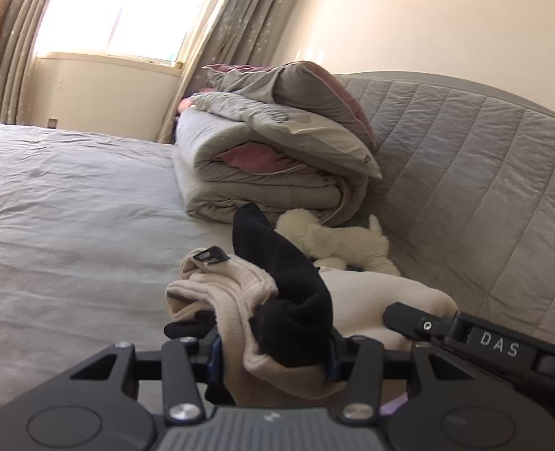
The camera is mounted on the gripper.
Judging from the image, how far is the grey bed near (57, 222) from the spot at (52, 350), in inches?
approx. 12.9 inches

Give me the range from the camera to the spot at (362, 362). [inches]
approx. 3.2 inches

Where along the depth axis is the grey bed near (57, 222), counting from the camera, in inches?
approx. 18.4 inches

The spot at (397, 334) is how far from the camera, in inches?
approx. 6.3 inches

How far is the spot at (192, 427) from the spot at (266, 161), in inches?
approx. 27.5 inches

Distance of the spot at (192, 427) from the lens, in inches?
approx. 2.0 inches

